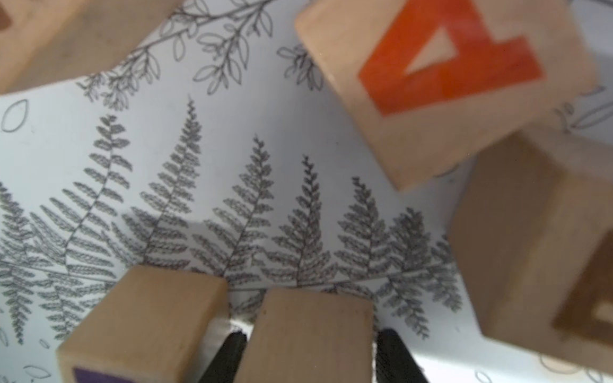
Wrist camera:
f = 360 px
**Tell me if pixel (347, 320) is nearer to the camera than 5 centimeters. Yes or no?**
no

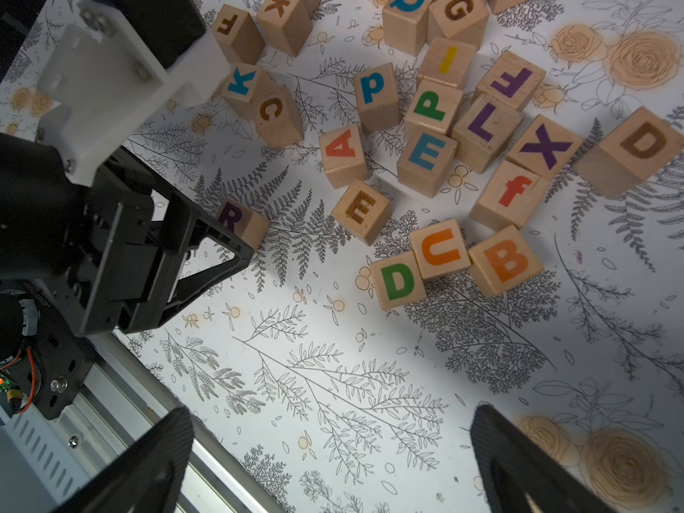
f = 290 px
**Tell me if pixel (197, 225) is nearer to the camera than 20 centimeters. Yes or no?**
yes

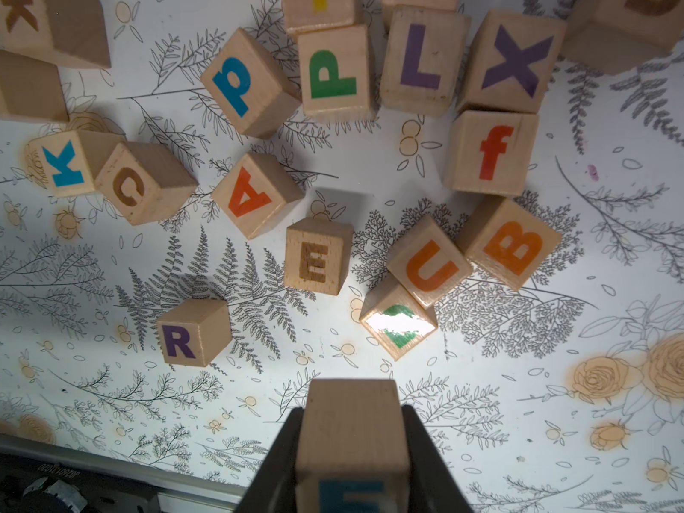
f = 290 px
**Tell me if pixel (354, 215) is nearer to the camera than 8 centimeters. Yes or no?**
no

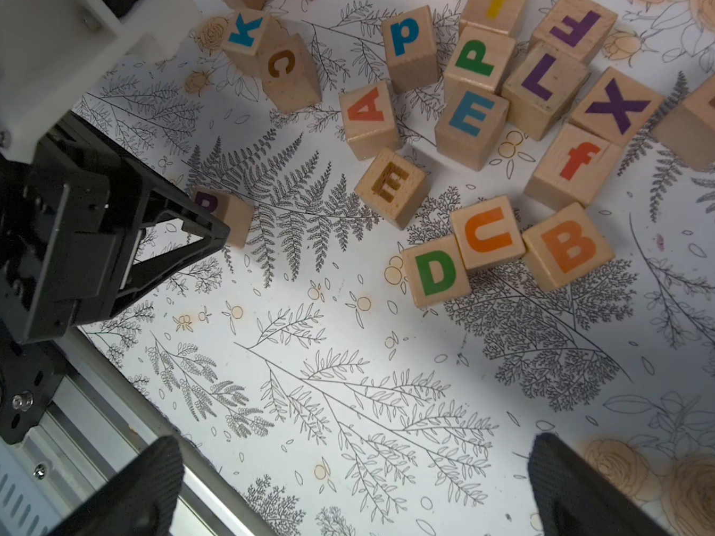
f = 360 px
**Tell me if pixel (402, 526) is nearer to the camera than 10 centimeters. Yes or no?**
no

